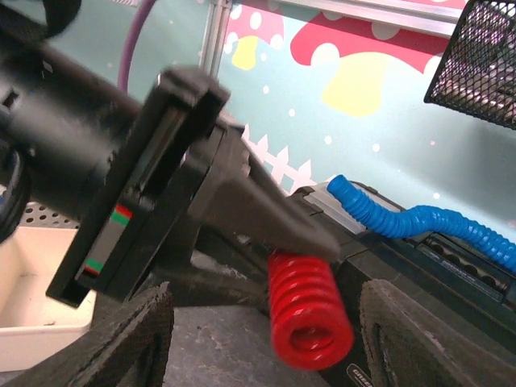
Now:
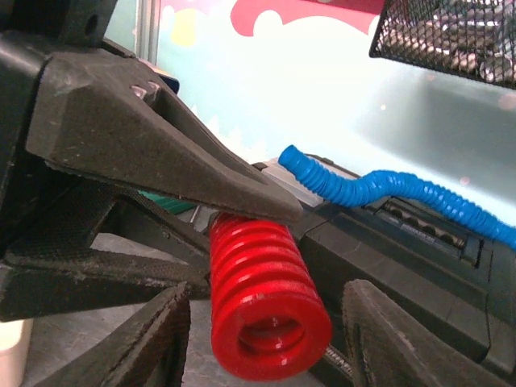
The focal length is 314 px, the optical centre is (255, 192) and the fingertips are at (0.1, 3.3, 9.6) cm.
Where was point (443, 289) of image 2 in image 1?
[481, 331]
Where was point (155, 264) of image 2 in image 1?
[234, 280]
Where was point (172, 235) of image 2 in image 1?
[238, 255]
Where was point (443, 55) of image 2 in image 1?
[497, 107]
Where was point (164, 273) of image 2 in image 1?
[240, 287]
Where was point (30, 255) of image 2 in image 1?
[166, 269]
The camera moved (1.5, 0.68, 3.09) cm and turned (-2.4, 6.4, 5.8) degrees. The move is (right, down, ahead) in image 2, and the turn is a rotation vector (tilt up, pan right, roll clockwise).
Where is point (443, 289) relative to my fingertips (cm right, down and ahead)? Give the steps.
Same point in image 1: (481, 331)
Lens distortion: small
With the camera's turn undone = (481, 331) rotated by (2.4, -6.4, -5.8) degrees = (439, 287)
Shift in x = 439 - 443 = -4 px, too small to triangulate
Estimated depth ≈ 24.9 cm
Right of the camera ≈ 15.1 cm
Down from the camera ≈ 7.8 cm
From the fingertips = (right, down, depth) - fingertips = (15.1, 7.8, 24.9) - (0.1, 3.3, 9.6) = (15.0, 4.5, 15.3) cm
Would closing now pinch that exact spot? no
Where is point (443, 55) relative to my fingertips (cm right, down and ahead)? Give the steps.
Same point in image 1: (497, 107)
Lens distortion: small
With the camera's turn undone = (497, 107) rotated by (2.4, -6.4, -5.8) degrees = (439, 79)
Shift in y = 79 - 55 = 24 px
Pixels from centre = 79 - 192 = -113 px
Depth = (focal length × move down - pixels from centre × move ahead) / shift = (314 × 0.68 - (-113) × 3.09) / 24 = (213.52 - (-349.17)) / 24 = 562.69 / 24 = 23.4 cm
Right of the camera ≈ 14.1 cm
Down from the camera ≈ -10.4 cm
From the fingertips = (right, down, depth) - fingertips = (14.1, -10.4, 23.4) - (0.1, 3.3, 9.6) = (14.0, -13.7, 13.8) cm
Would closing now pinch that exact spot? no
